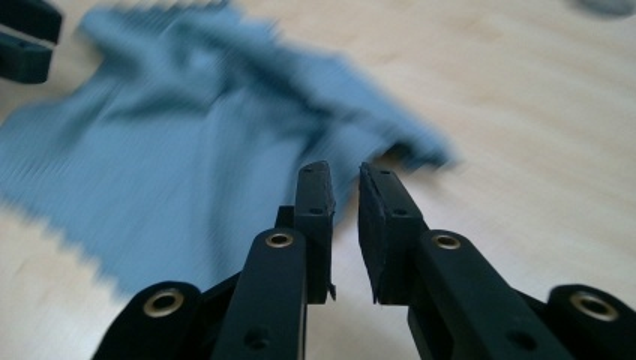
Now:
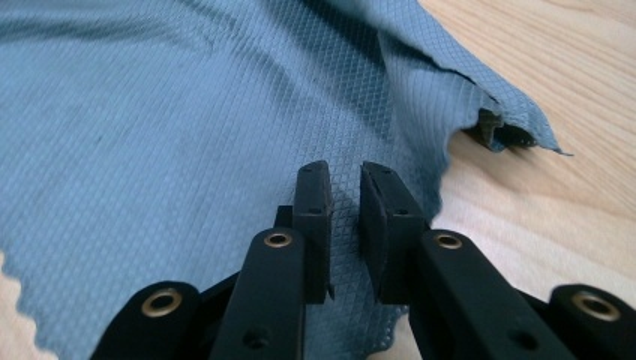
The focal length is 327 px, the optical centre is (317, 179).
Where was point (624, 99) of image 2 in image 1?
[503, 185]
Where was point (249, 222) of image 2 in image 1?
hidden
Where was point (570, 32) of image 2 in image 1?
[461, 126]
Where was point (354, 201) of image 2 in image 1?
hidden
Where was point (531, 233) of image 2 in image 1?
hidden
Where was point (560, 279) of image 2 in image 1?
hidden
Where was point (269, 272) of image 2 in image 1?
on the gripper
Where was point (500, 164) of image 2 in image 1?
hidden
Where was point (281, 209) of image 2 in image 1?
on the gripper
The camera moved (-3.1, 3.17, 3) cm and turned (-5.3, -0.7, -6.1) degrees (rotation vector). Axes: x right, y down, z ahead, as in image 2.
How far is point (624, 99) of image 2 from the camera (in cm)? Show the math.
In image 1: (503, 185)
Lens distortion: small
Corrected for the turn = (503, 185) rotated by (5.3, 0.7, 6.1) degrees = (508, 175)
Parallax in x = 508 − 624 = -116 px
Pixels from centre = 508 − 317 = 191 px
Depth = (focal length × move right − pixels from centre × move ahead) / parallax = (327 × (-3.1) − 191 × 3) / (-116) = (-1013.7 − 573) / (-116) = -1586.7 / (-116) = 13.7 cm
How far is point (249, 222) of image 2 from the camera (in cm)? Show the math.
In image 1: hidden, so can't triangulate
Depth by eye ≈ 10.1 cm
